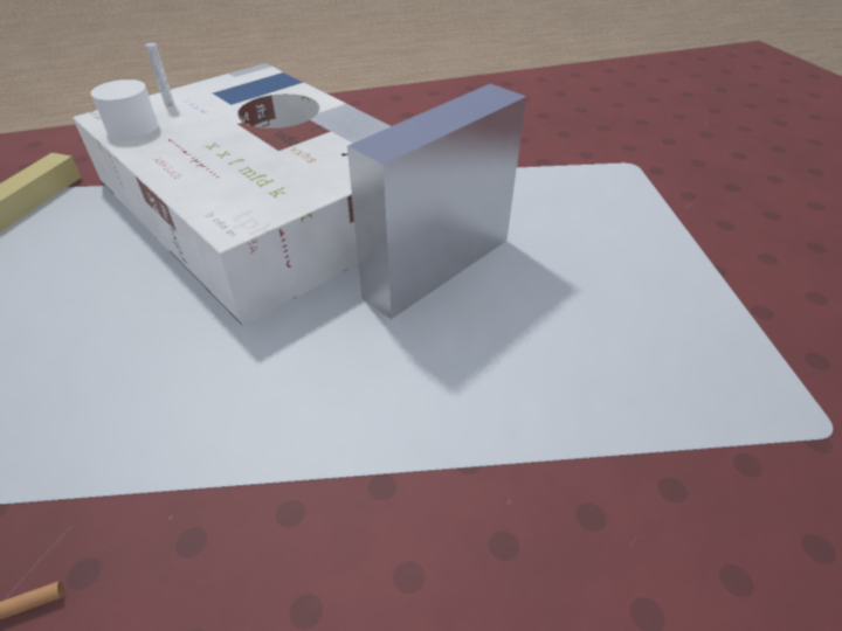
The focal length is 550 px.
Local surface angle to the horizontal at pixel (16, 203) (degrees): 90
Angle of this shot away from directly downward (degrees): 46
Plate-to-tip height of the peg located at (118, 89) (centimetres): 2.4
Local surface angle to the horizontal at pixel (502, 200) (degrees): 90
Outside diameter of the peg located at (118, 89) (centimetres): 3.0
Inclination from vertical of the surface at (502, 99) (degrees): 89
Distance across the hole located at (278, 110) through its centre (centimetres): 5.4
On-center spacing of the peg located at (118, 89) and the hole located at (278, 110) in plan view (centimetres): 9.0
